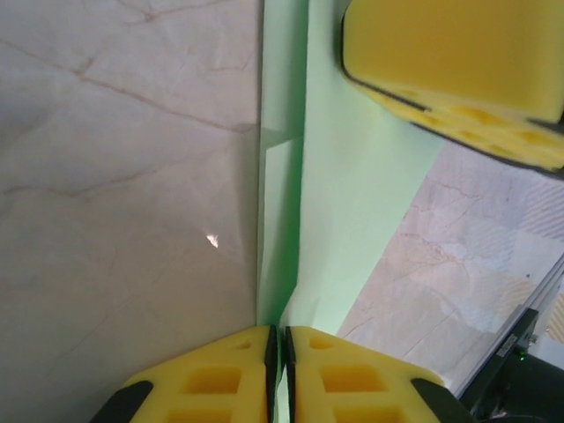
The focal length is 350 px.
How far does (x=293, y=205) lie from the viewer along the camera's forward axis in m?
0.086

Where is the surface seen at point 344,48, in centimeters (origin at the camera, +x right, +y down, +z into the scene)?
(1.4, -3.4, 7.1)

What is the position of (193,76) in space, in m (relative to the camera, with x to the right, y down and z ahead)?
(-0.015, -0.024, 0.061)

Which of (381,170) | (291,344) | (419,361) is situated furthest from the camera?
(419,361)

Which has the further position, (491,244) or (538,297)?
(538,297)

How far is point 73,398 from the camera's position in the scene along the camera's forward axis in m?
0.062

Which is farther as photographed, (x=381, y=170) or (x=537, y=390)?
(x=537, y=390)

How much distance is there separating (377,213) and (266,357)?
63mm

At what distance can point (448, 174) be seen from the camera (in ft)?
0.479

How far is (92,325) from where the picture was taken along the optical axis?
60mm

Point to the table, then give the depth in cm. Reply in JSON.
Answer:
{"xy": [115, 176], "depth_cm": 5.7}

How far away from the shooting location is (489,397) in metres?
0.311

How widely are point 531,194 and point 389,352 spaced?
192 millimetres

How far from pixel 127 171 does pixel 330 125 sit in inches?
1.96

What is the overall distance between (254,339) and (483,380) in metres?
0.309

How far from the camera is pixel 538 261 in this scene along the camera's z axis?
35.6cm

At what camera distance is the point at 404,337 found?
0.529 ft

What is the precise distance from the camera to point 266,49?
0.069 metres
